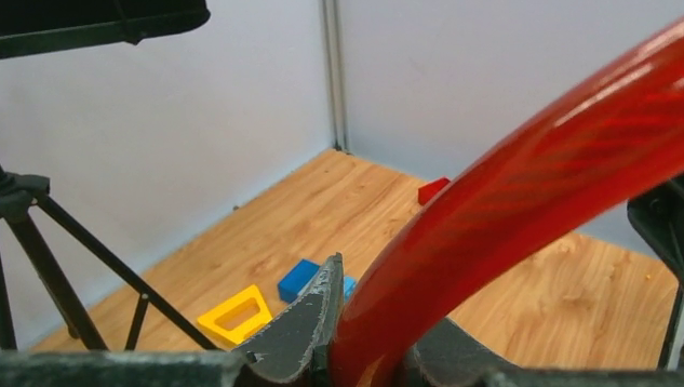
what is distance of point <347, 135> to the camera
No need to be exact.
108 centimeters or so.
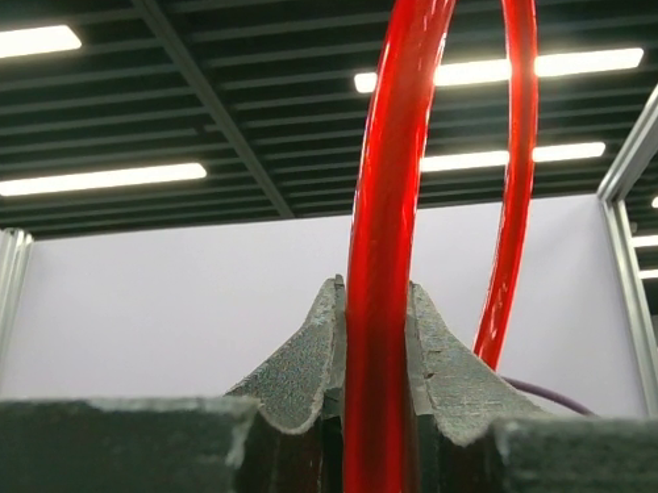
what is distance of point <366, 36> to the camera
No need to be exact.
220 centimeters or so.
